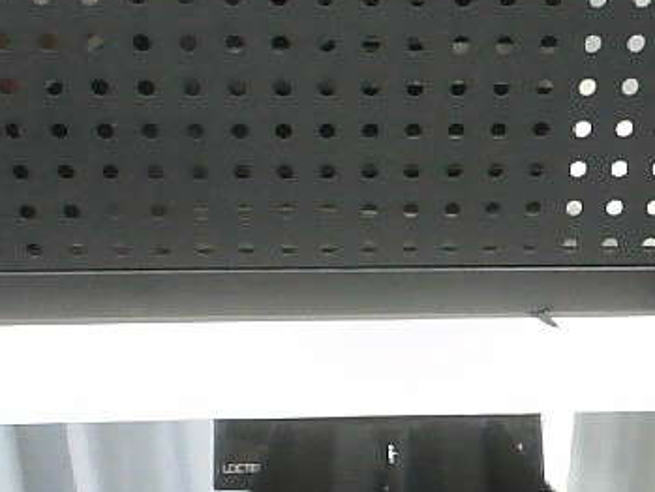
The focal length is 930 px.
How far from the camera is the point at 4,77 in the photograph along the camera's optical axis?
346mm

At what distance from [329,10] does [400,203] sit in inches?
3.12

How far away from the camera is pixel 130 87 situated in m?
0.347

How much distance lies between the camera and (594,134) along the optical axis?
1.141 feet

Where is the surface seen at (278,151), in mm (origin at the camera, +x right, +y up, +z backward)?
(-19, 36, -356)

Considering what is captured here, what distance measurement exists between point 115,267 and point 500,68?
6.63 inches

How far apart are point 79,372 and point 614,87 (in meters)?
0.232

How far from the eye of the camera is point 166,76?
0.345 meters

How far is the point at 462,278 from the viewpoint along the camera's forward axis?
1.237 feet

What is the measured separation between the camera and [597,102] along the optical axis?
342mm

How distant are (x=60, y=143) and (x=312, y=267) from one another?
0.348 ft

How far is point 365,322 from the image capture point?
38.4 centimetres

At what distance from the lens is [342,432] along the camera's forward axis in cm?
10.6

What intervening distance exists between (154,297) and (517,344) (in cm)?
14.7

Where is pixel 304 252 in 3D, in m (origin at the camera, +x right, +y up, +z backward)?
(-0.009, -0.003, -0.373)

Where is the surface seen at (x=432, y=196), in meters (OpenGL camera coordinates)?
(0.041, 0.019, -0.363)

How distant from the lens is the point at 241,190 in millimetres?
363

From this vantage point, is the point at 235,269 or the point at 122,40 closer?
the point at 122,40

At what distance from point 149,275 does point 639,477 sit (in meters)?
1.051
